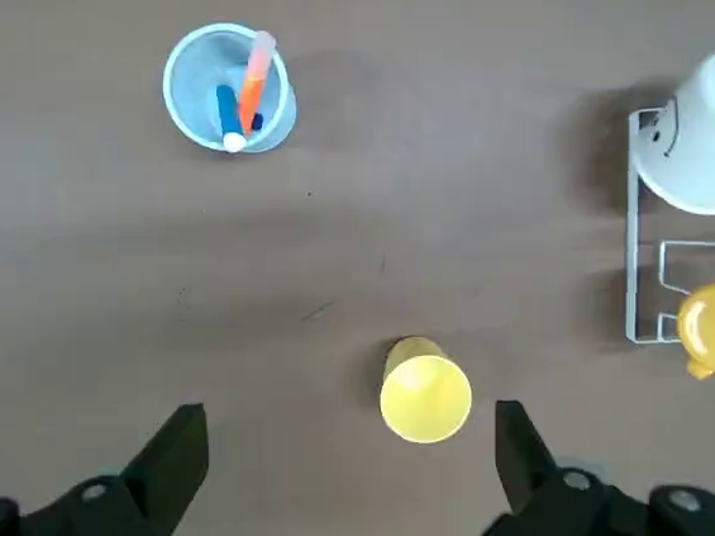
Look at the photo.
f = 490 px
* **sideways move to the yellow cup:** Right by 46 mm
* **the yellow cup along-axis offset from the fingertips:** 257 mm
